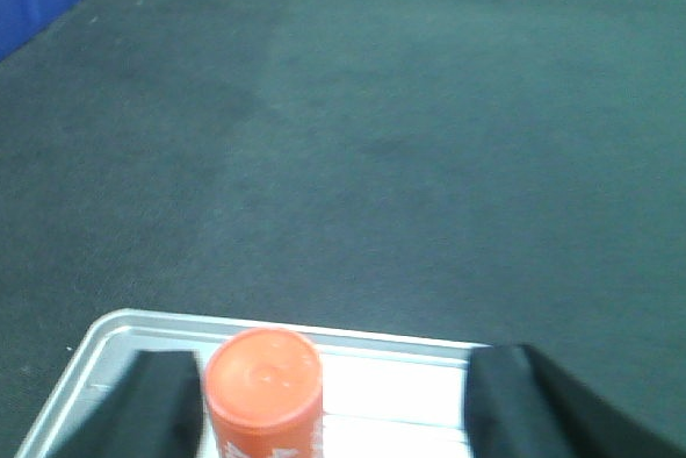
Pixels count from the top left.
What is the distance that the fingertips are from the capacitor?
9.0 cm.
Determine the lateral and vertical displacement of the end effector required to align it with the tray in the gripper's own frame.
Right 5.0 cm, then down 11.8 cm.
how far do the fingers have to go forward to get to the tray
14.3 cm.
